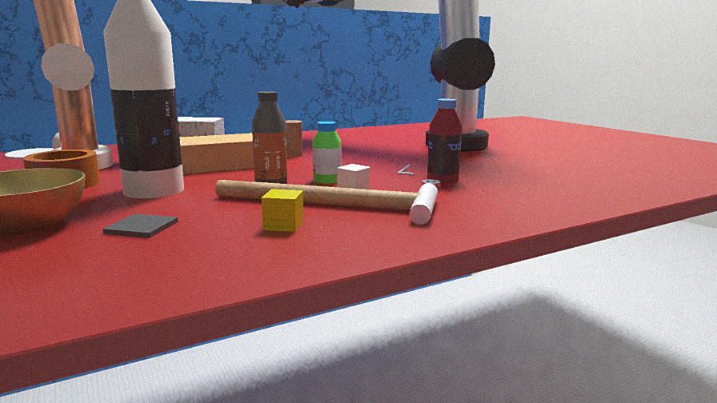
**Question:** What's the depth to the bottle at pixel column 444, row 143 (centimetres)? Leave out the unit.
**Answer:** 83.7

**Question:** Please verify whether the lens is less than 240 centimetres from the cylinder at pixel column 294, row 138.
**Answer:** yes

**Question:** Is point column 34, row 159 more remote from the camera than the tile at pixel column 141, row 225?
**Answer:** yes

**Question:** How far back from the lens is the hammer at pixel column 342, row 196 (centimetres)? Leave out the unit.
**Answer:** 71.2

**Question:** Depth of point column 366, row 46 minus depth of point column 131, row 177 (centimetres)? Leave out the unit.
**Answer:** 92.2

**Question:** I'd like the distance from the camera to point column 468, row 139. Measure in centimetres. Leave out the unit.
**Answer:** 113.0

**Question:** How far away does point column 693, row 400 sit from the point where this was shot (centimetres)? Leave out the unit.
**Answer:** 140.1

**Question:** the depth at point column 90, row 179 (centimetres)? Leave out the unit.
**Answer:** 81.5

